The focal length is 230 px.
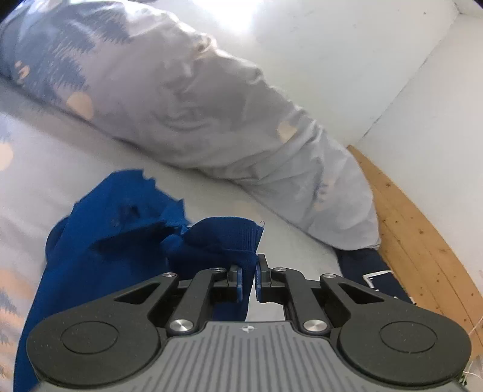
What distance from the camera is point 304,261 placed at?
2.078 feet

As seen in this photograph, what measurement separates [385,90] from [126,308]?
64.02 inches

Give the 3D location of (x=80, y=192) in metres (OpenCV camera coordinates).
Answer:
(-0.273, -0.020, 0.286)

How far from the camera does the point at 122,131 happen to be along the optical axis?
1.392 ft

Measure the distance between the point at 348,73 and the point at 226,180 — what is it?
3.420ft

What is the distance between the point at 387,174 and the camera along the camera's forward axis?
111.0cm

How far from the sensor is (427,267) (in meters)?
0.719

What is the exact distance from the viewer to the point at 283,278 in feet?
0.315

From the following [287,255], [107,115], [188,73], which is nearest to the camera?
[107,115]

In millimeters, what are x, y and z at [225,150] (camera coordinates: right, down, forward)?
(-63, -139, 568)

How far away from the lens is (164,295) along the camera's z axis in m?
0.075

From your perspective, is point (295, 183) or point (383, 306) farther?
point (295, 183)

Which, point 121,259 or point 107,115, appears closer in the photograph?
point 121,259

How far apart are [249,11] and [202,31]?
0.266 m

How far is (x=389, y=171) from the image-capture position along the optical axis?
3.624 ft

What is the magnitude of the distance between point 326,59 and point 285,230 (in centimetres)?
100.7

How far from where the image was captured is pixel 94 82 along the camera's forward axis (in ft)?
1.110
